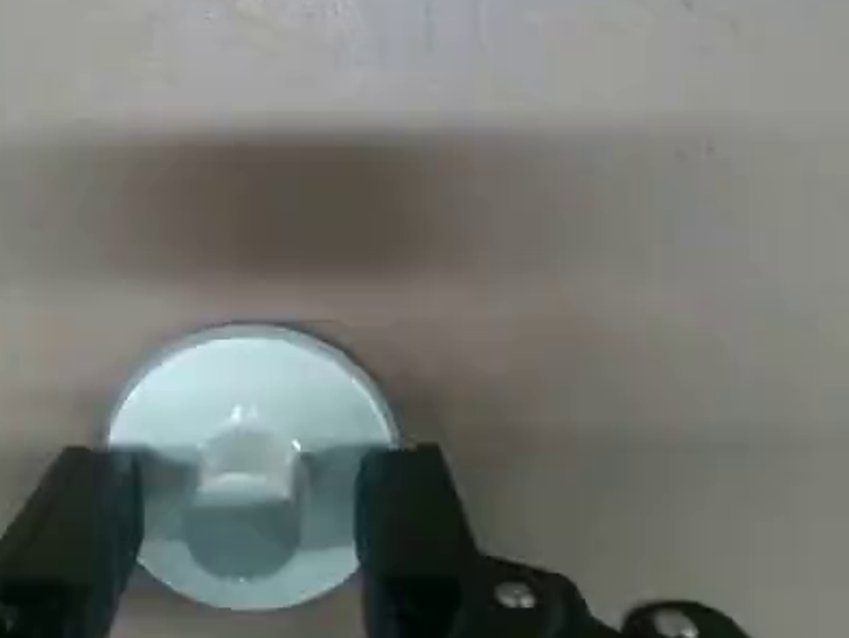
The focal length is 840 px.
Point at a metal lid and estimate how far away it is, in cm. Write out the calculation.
Position in the image: (249, 405)
Endpoints: (198, 599), (286, 330)
Apparent span = sqrt((286 - 198)^2 + (599 - 330)^2) = 283 px
True span: about 5.9 cm
Depth = focal length * true span / apparent span = 840 * 5.9 / 283 = 17.5 cm
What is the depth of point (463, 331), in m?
0.170
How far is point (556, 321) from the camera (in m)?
0.169
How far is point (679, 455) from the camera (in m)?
0.173
